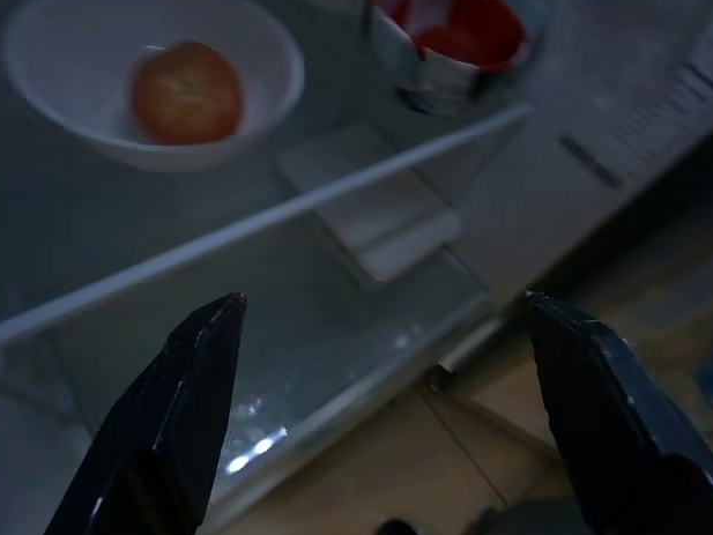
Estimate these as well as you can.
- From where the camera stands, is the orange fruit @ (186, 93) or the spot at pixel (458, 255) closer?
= orange fruit @ (186, 93)
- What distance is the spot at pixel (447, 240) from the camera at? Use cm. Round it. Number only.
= 52
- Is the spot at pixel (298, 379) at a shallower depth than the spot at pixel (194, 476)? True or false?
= False
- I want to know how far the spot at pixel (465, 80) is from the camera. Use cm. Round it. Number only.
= 32
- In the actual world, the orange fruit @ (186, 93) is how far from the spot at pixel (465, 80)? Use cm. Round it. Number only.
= 19
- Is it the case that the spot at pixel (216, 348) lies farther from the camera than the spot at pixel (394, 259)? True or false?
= False
